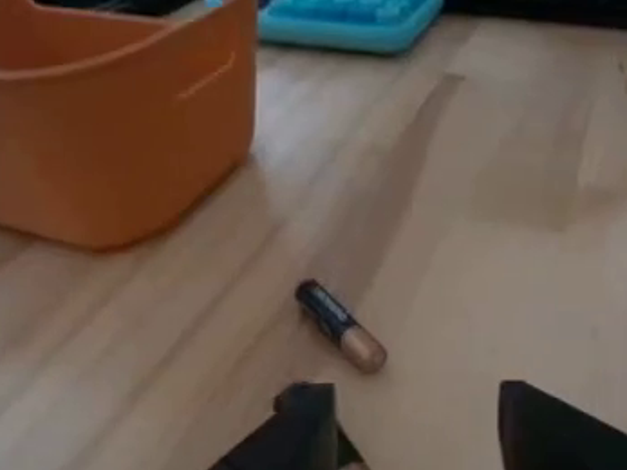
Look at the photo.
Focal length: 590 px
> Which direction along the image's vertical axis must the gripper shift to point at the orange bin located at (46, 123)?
up
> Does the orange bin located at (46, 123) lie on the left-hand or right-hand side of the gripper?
left
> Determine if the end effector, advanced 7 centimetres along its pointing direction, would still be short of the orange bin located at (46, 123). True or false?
True.
